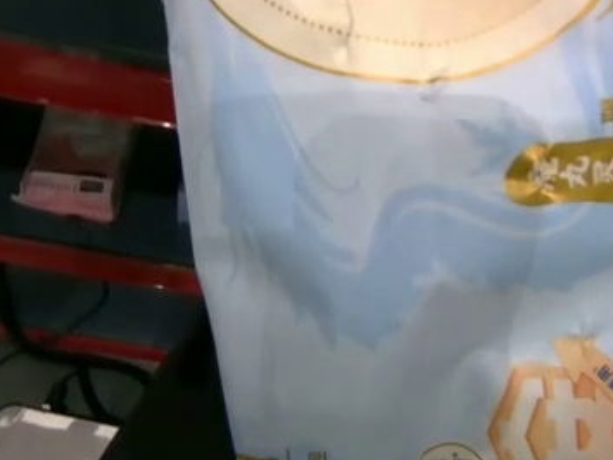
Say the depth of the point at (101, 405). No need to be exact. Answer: Approx. 1.20 metres.
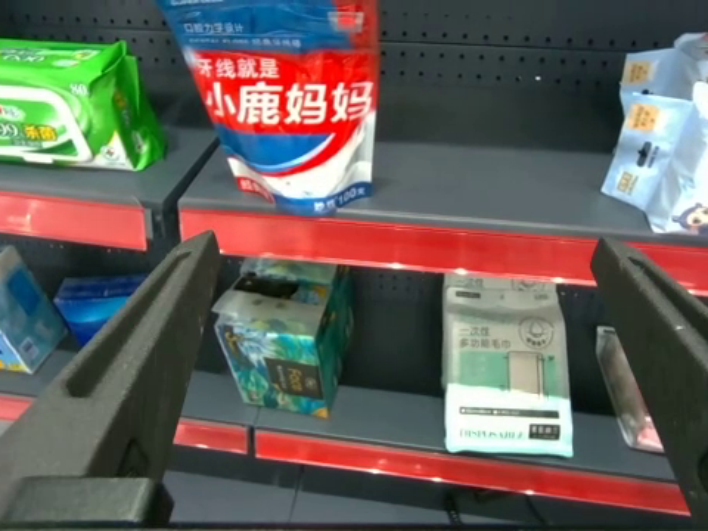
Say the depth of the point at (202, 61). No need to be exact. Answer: Approx. 0.37 metres.
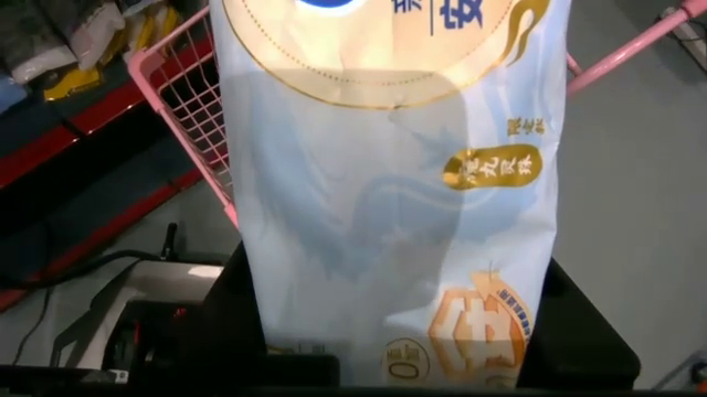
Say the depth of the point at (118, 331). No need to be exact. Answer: Approx. 0.92 metres.
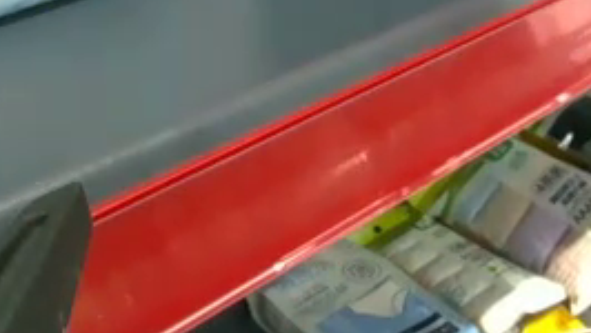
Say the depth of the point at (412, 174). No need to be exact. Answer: Approx. 0.24 metres.
